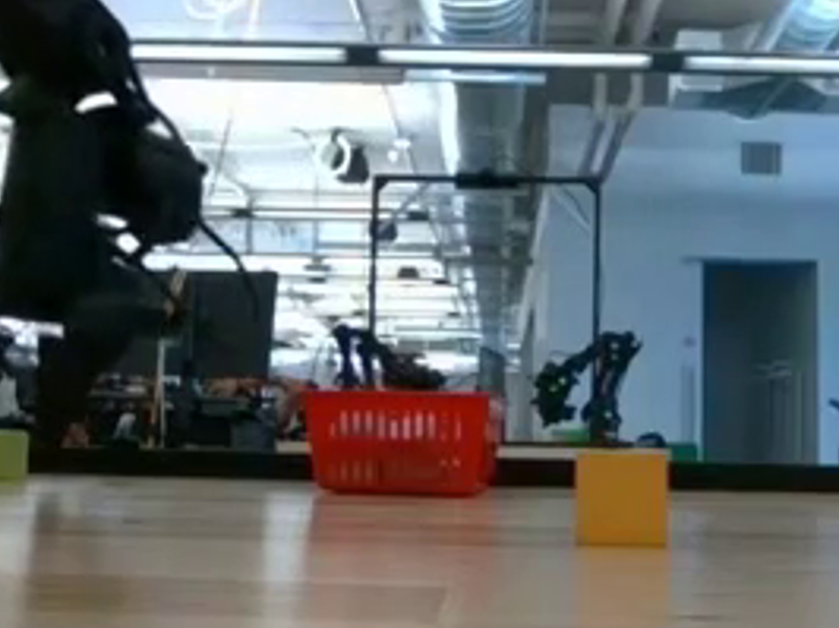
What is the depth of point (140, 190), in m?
0.691
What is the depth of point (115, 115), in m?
0.677
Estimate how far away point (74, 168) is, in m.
0.644
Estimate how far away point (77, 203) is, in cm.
64.7
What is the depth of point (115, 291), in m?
0.604
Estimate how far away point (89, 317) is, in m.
0.600
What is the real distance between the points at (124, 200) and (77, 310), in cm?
12.0
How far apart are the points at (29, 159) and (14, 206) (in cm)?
3.1
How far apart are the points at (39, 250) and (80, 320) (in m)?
0.064
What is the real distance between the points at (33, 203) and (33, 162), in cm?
2.6
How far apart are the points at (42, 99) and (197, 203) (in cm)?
13.0
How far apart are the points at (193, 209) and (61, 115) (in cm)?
11.9
